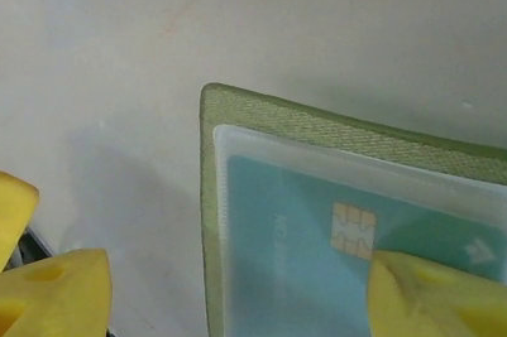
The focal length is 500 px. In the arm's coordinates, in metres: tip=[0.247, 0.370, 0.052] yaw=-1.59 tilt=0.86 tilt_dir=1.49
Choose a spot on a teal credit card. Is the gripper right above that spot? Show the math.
Teal credit card: pixel (338, 229)
Going straight down, the gripper lands at: (320, 223)
Gap right in the image ≈ 0.004 m
Gap up in the image ≈ 0.001 m
Image right, in the arm's axes = (cos(yaw), sin(yaw)) = (cos(-1.59), sin(-1.59)) = (-0.019, -1.000)
Image up, in the arm's axes = (-sin(yaw), cos(yaw)) = (1.000, -0.019)
Move = gap right · image right + gap up · image up = 0.004 · (-0.019, -1.000) + 0.001 · (1.000, -0.019) = (0.001, -0.004) m
Target = tip + move = (0.247, 0.370) + (0.001, -0.004) = (0.248, 0.366) m
Distance to move = √(0.001² + (-0.004)²) = 0.004 m
Lined up (within 0.02 m)? 0.004 < 0.02, so yes
